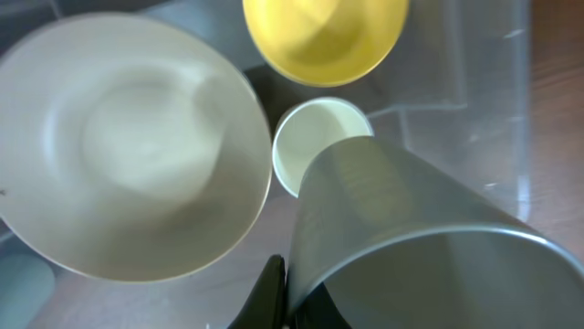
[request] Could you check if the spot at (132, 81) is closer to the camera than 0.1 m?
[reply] No.
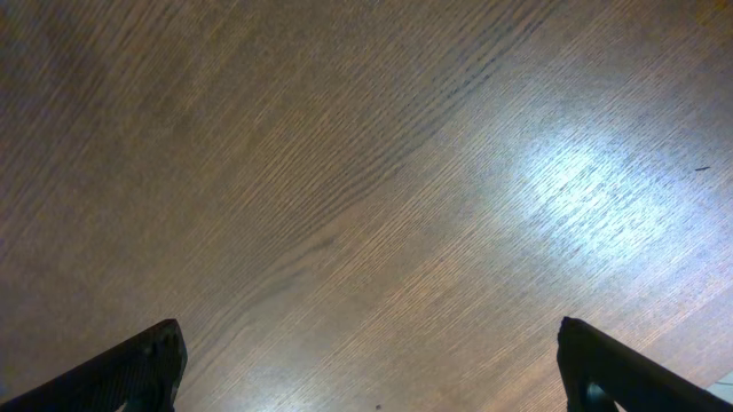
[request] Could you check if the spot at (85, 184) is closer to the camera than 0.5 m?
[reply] Yes.
